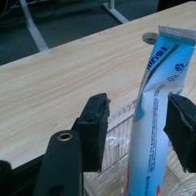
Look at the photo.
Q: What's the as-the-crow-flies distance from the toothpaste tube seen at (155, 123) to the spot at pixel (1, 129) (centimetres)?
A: They're about 23.8 cm apart.
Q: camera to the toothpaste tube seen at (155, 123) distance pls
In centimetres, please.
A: I'd estimate 13.9 cm.
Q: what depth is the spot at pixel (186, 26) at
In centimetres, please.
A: About 42.6 cm from the camera.
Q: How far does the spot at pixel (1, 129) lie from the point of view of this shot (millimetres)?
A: Approximately 282 mm.
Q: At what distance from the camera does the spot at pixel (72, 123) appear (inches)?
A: Its depth is about 11.1 in.
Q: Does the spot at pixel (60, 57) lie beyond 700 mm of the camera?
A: No
